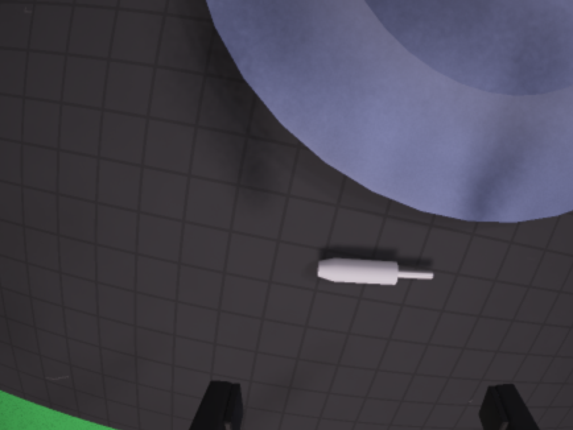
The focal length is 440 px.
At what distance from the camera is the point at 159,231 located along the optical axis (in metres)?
0.20

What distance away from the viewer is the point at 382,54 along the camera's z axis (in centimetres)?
15.6

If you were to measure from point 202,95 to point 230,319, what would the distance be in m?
0.11

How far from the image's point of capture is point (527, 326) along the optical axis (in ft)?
0.68

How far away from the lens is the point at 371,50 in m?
0.15

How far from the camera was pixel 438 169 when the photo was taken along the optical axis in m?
0.17

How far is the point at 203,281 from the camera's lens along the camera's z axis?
0.669 feet

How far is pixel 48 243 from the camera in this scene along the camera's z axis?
0.20 metres

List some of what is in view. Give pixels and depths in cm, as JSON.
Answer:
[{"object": "plate", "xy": [470, 38], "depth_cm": 15.3}, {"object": "plug", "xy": [367, 271], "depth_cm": 18.7}]

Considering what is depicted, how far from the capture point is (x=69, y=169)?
18.6cm

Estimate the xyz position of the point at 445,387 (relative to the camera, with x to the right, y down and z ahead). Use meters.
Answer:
(0.089, 0.099, 0.225)

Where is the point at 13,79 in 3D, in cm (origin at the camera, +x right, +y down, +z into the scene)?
(-12.8, -6.2, 17.1)

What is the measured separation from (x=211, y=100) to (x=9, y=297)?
16.5cm
